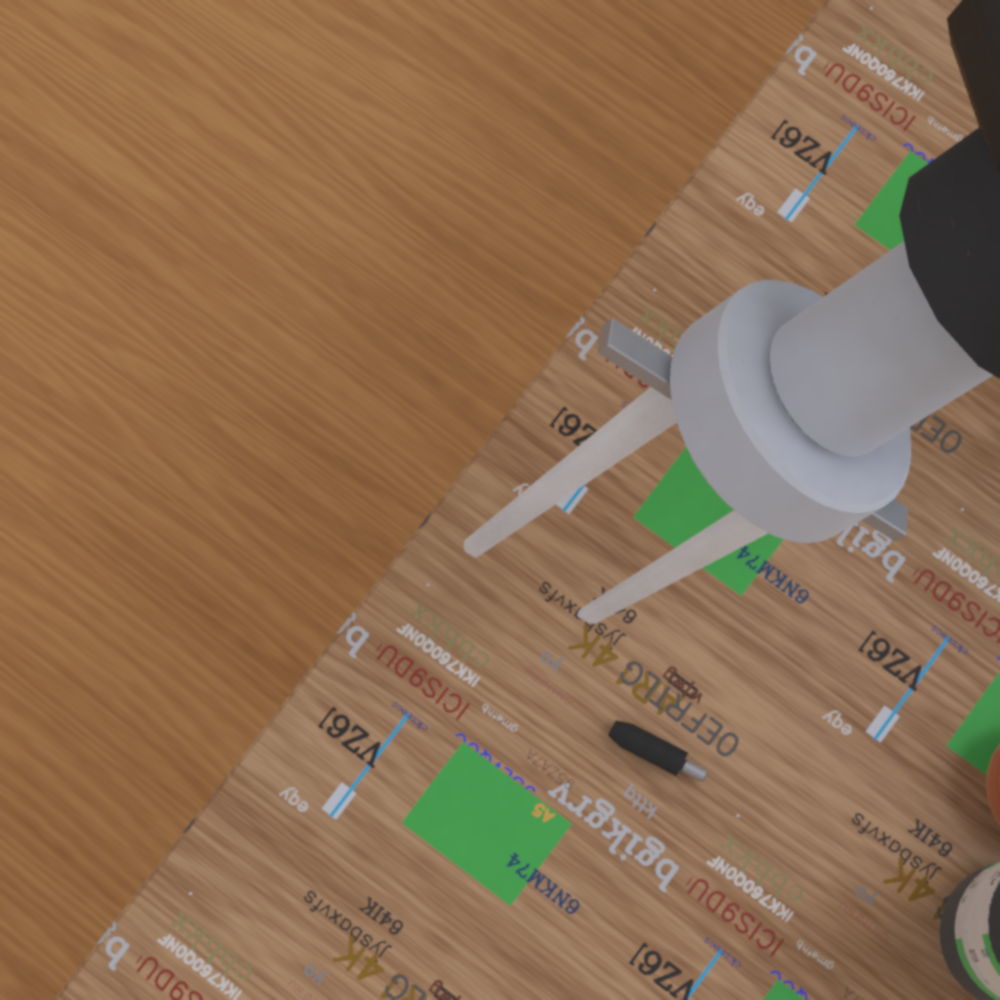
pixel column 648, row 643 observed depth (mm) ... 1049
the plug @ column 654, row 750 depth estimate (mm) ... 1028
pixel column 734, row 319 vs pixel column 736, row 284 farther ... pixel column 736, row 284
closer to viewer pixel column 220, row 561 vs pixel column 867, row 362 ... pixel column 867, row 362
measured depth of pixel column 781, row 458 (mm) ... 739
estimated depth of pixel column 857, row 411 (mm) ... 734
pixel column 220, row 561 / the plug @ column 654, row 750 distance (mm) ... 766
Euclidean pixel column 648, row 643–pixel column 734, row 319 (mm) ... 317
